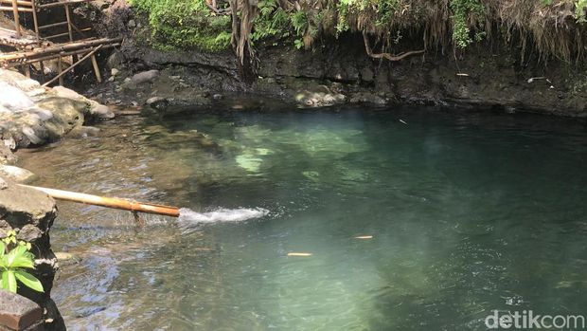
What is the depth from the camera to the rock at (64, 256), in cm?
676.2
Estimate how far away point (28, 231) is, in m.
4.555
